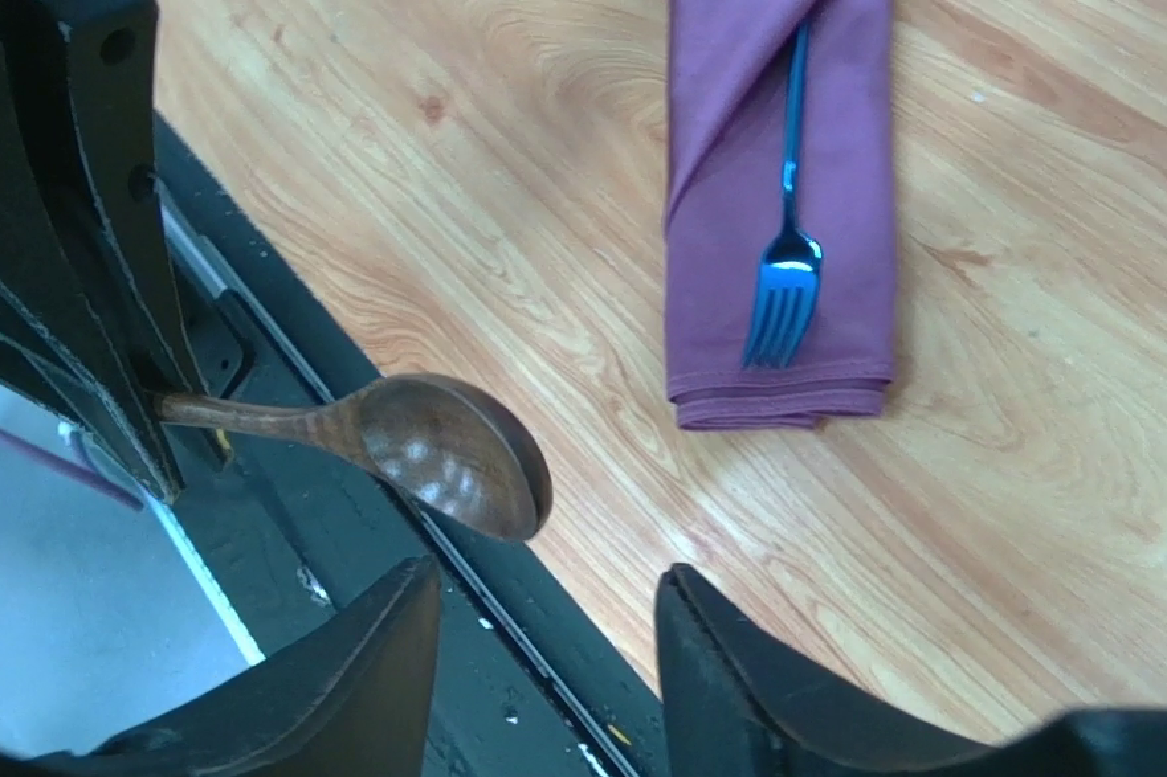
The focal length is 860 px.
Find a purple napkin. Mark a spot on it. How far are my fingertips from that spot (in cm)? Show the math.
Where the fingertips would meet: at (541, 572), depth ≈ 14.9 cm
Purple napkin: at (843, 180), depth ≈ 31.7 cm
Forward = object depth - fingertip depth = 31.7 - 14.9 = 16.8 cm
Right of the fingertips ≈ 11.2 cm
Down from the fingertips ≈ -12.6 cm
Distance = √(forward² + right² + down²) = √(16.8² + 11.2² + (-12.6)²) = 23.8 cm
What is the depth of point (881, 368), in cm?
30.5
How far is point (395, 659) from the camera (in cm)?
11.0
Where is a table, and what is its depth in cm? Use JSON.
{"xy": [1101, 498], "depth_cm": 28.5}
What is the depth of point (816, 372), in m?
0.309
